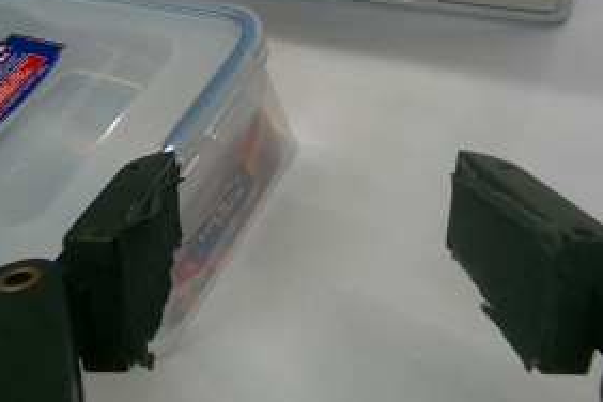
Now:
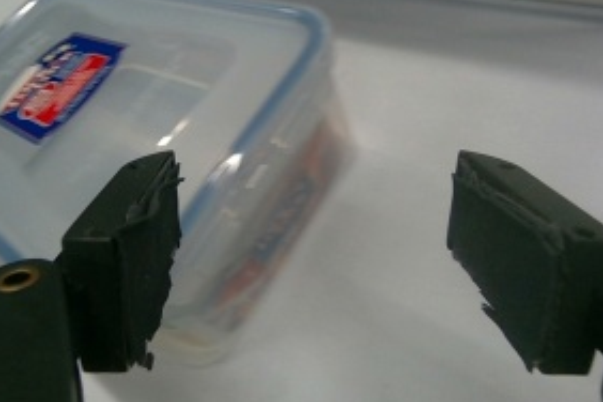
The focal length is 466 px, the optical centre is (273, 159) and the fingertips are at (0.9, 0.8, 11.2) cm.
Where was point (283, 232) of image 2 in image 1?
[223, 224]
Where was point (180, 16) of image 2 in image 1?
[118, 17]
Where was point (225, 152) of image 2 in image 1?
[159, 147]
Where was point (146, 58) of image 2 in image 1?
[83, 58]
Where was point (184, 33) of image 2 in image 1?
[121, 33]
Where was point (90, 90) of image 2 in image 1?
[26, 90]
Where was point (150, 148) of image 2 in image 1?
[86, 146]
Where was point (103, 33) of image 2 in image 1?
[42, 34]
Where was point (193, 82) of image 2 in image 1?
[127, 81]
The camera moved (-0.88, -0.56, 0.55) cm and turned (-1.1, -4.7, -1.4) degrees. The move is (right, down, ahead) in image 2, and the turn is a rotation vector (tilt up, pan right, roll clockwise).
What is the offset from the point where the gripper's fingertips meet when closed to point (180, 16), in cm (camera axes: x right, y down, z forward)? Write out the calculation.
In image 1: (118, 17)
Lens distortion: small
With the camera's turn undone = (118, 17) rotated by (1.1, 4.7, 1.4) degrees = (162, 7)
Shift in x = 162 - 180 = -18 px
Pixels from centre = 162 - 273 = -111 px
Depth = (focal length * move right - pixels from centre * move ahead) / shift = (466 * (-0.88) - (-111) * 0.55) / (-18) = (-410.08 - (-61.05)) / (-18) = -349.03 / (-18) = 19.4 cm
Right of the camera = (x - centre x) * depth / focal length = (180 - 273) * 19.4 / 466 = -3.9 cm
Down from the camera = (y - centre y) * depth / focal length = (16 - 159) * 19.4 / 466 = -6.0 cm
From the fingertips = (right, down, depth) - fingertips = (-3.9, -6.0, 19.4) - (0.9, 0.8, 11.2) = (-4.8, -6.8, 8.2) cm
Would closing now pinch that exact spot? no
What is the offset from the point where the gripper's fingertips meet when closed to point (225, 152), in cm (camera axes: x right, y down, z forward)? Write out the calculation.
In image 1: (159, 147)
Lens distortion: small
With the camera's turn undone = (159, 147) rotated by (1.1, 4.7, 1.4) degrees = (199, 136)
Shift in x = 199 - 225 = -26 px
Pixels from centre = 199 - 273 = -74 px
Depth = (focal length * move right - pixels from centre * move ahead) / shift = (466 * (-0.88) - (-74) * 0.55) / (-26) = (-410.08 - (-40.7)) / (-26) = -369.38 / (-26) = 14.2 cm
Right of the camera = (x - centre x) * depth / focal length = (225 - 273) * 14.2 / 466 = -1.5 cm
Down from the camera = (y - centre y) * depth / focal length = (152 - 159) * 14.2 / 466 = -0.2 cm
From the fingertips = (right, down, depth) - fingertips = (-1.5, -0.2, 14.2) - (0.9, 0.8, 11.2) = (-2.4, -1.0, 3.0) cm
Would closing now pinch that exact spot? no
